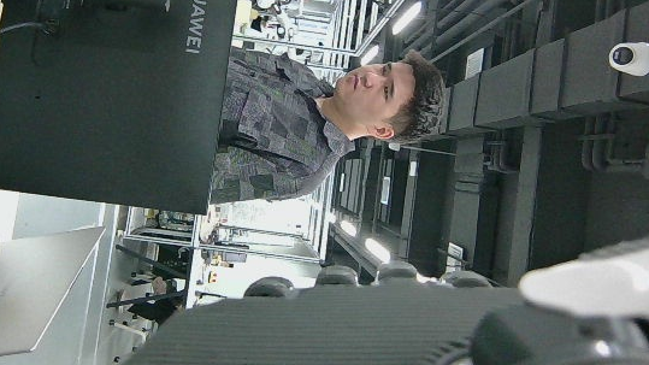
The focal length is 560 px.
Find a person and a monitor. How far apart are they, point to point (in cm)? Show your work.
Person: at (310, 121), depth ≈ 129.4 cm
Monitor: at (105, 25), depth ≈ 77.9 cm
Gap in the image plane ≈ 32.8 cm
Depth gap = 129.4 - 77.9 = 51.5 cm
Straight-line distance = √(gap in the image plane² + depth gap²) = √(32.8² + 51.5²) = 61.1 cm
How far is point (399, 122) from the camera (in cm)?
120.8
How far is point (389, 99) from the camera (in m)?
1.18
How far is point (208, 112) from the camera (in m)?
0.78
